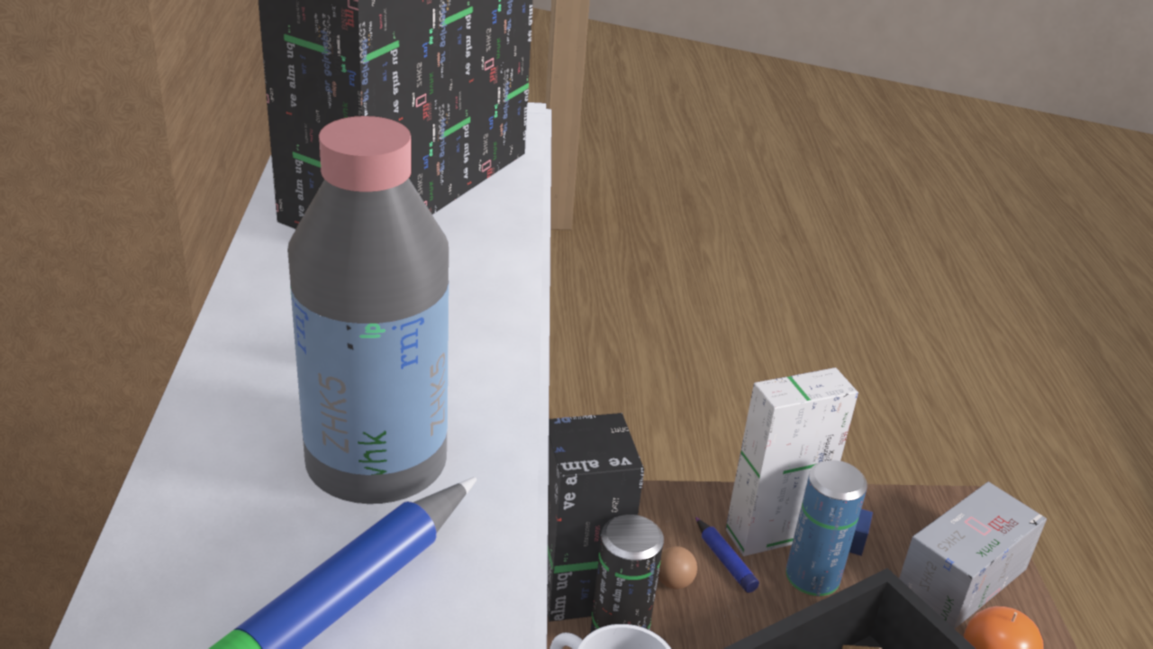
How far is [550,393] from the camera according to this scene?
258.9cm

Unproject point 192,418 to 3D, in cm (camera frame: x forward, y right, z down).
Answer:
(48.0, -15.8, 3.9)

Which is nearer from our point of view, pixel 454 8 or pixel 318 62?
pixel 318 62

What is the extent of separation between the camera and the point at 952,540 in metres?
1.101

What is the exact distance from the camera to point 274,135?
583mm

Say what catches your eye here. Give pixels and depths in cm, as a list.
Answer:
- box [785,453]: 109.8 cm

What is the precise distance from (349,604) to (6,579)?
5.458ft

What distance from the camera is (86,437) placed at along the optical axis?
1.665 meters

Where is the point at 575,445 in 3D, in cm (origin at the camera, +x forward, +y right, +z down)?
(100.8, -0.1, 10.4)

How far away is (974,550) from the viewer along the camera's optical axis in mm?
1092

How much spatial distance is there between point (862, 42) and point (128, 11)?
334.0 centimetres

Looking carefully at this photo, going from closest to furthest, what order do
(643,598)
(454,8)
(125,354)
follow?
1. (454,8)
2. (643,598)
3. (125,354)

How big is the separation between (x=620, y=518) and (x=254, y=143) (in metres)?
1.194

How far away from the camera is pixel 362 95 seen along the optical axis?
54.1 centimetres

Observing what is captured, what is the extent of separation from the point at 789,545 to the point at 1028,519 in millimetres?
230

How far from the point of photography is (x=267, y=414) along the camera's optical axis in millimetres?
486

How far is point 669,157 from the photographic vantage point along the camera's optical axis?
3.601 m
